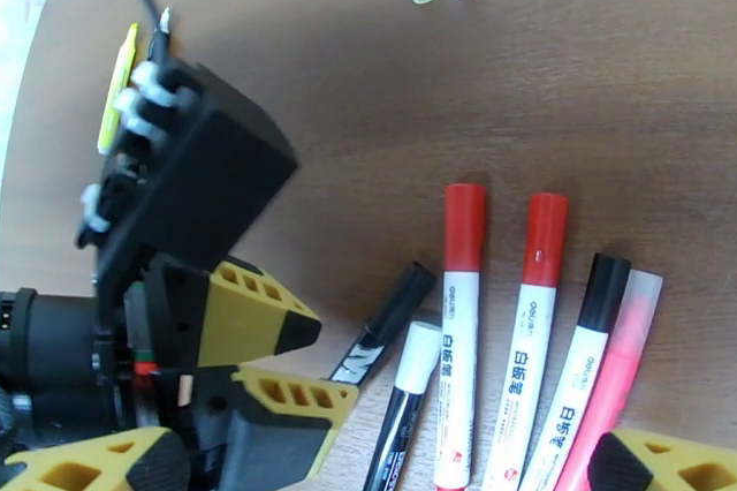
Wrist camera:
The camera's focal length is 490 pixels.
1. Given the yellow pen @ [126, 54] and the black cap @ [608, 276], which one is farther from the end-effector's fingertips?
yellow pen
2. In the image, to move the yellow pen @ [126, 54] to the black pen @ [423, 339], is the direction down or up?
down
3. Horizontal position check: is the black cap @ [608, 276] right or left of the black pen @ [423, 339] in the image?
right
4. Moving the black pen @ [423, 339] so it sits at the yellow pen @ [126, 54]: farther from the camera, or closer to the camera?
farther
